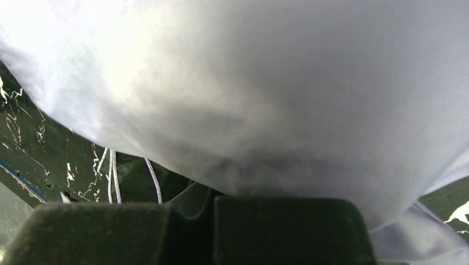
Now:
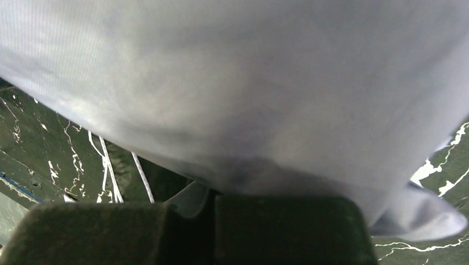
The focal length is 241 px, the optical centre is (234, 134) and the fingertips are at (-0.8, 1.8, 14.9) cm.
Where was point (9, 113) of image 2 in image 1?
[37, 112]
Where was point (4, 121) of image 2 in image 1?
[30, 120]
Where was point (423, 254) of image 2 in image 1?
out of view
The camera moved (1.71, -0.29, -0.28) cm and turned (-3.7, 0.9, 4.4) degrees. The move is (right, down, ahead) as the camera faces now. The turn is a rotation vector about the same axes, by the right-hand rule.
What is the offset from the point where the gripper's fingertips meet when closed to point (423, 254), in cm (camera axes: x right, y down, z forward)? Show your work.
In image 1: out of view, so can't triangulate
Depth by eye ≈ 14.0 cm
Right of the camera ≈ 11.1 cm
Down from the camera ≈ 7.1 cm
Offset = (right, down, depth) − fingertips = (11.1, 7.1, 14.0) − (-0.8, 1.8, 14.9) = (11.9, 5.3, -0.9) cm
Is that point where the fingertips would close? no
